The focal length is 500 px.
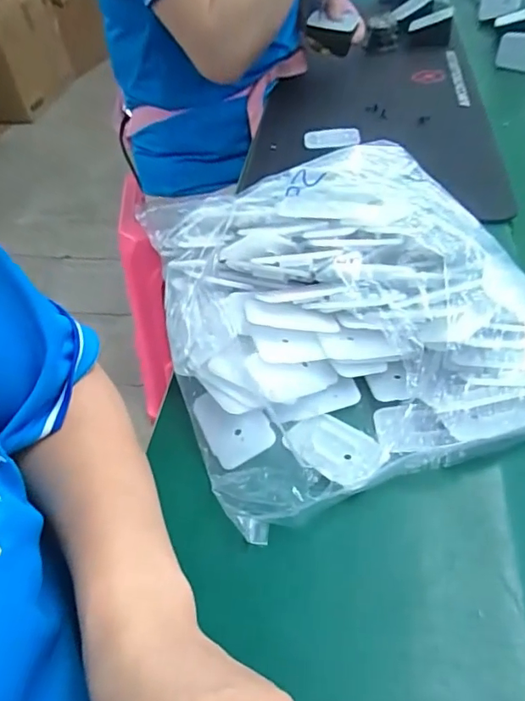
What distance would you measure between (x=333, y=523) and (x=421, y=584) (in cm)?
6.2

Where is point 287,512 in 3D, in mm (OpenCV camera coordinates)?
(16, 101, 297)

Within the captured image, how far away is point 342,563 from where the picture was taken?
28.3 cm

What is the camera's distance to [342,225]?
0.403 meters

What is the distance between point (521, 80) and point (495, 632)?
2.892ft

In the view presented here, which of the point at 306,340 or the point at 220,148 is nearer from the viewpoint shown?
the point at 306,340

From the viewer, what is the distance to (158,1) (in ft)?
2.184

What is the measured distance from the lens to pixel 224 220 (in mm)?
461

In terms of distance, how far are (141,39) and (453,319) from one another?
2.065 ft

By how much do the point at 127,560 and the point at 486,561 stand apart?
20.6cm

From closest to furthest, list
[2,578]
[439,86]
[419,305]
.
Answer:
[2,578]
[419,305]
[439,86]

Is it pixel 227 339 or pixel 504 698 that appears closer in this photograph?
pixel 504 698

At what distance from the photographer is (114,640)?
185mm

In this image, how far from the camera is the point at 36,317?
0.893 ft

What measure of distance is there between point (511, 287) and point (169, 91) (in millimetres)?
626

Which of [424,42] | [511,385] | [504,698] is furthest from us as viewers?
[424,42]

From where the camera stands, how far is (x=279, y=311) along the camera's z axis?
395 mm

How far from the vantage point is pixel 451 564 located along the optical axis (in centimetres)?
27.7

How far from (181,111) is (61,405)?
64.3cm

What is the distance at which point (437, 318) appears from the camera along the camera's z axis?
35.1cm

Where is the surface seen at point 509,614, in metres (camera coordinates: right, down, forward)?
(0.137, 0.146, 0.252)

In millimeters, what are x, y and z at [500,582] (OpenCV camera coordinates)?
(139, 135, 267)
